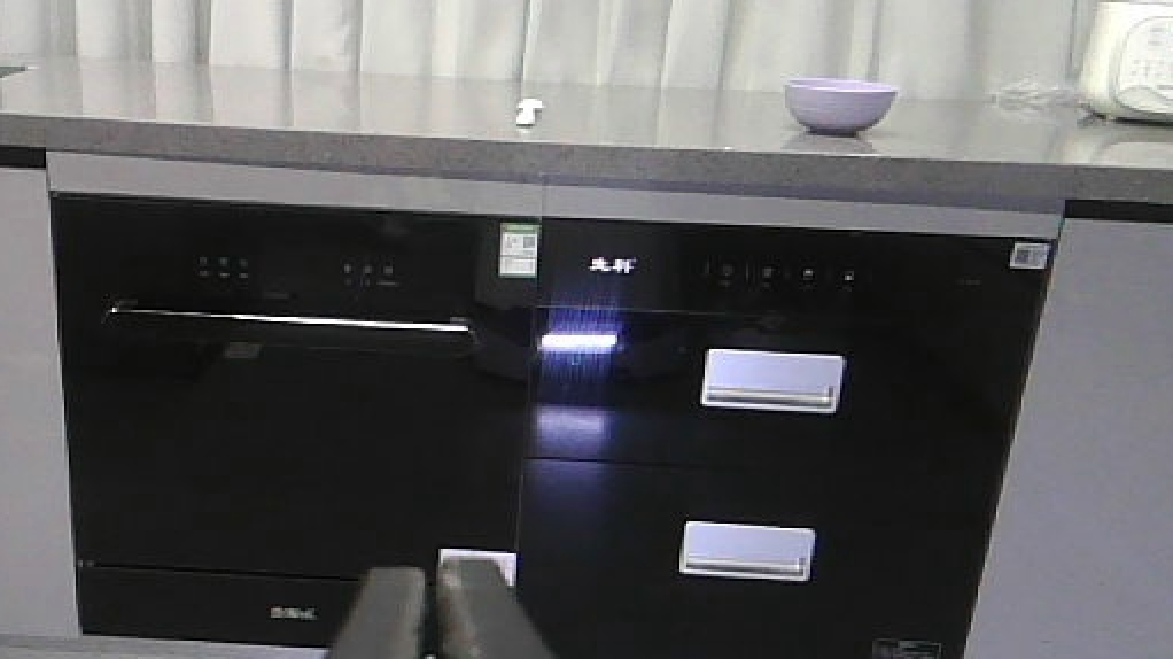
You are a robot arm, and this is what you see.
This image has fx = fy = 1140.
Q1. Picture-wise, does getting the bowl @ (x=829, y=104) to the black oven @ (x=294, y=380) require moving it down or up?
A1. down

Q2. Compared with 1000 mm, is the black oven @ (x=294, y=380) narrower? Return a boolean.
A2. true

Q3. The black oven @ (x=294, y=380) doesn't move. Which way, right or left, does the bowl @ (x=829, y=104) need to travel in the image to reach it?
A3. left

